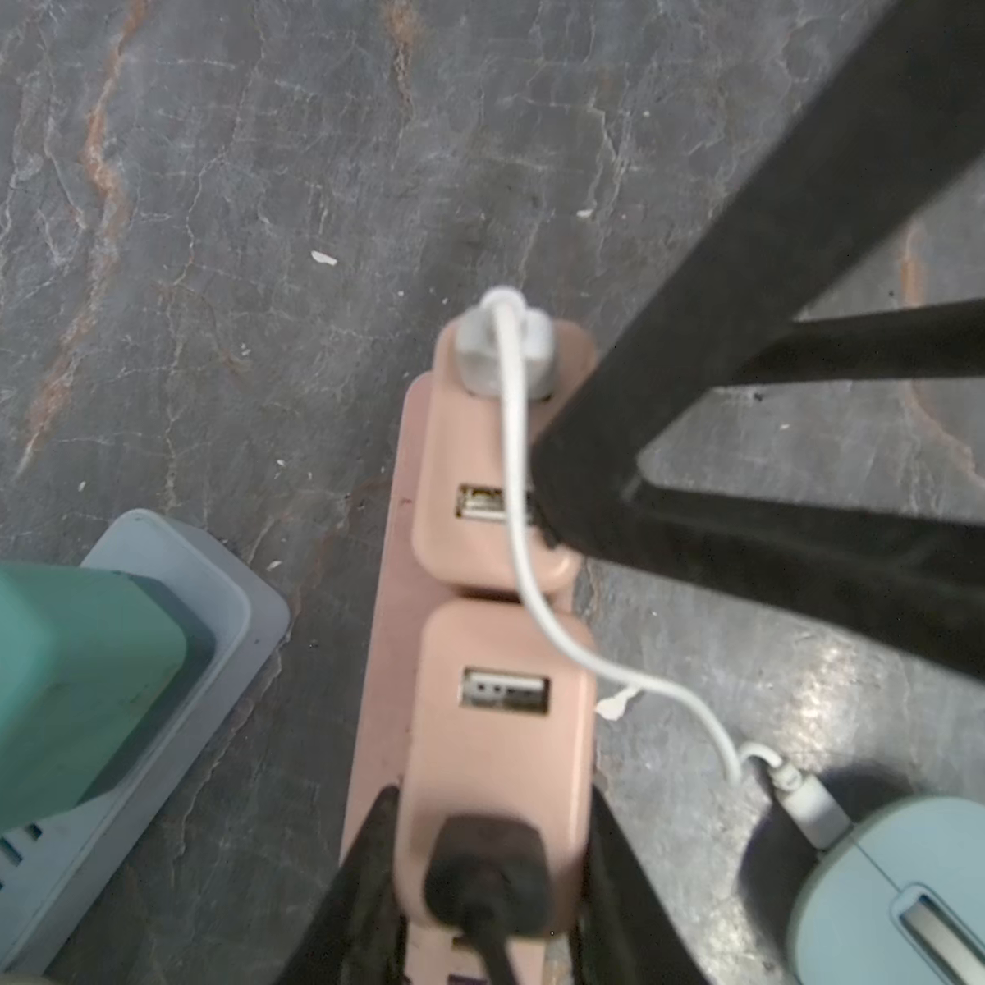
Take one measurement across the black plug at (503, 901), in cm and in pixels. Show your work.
Actual span ≈ 1.4 cm
Edge pixels: (424, 895), (550, 905)
Span in pixels = sqrt((550 - 424)^2 + (905 - 895)^2) = 126 px
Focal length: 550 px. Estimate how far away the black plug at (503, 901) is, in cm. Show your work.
Depth = focal length * actual span / span in pixels = 550 * 1.4 / 126 = 6.1 cm
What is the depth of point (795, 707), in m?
0.141
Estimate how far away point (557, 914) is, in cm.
6.8
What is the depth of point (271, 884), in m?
0.144
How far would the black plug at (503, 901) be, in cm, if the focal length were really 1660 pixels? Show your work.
Depth = focal length * actual span / span in pixels = 1660 * 1.4 / 126 = 18.4 cm
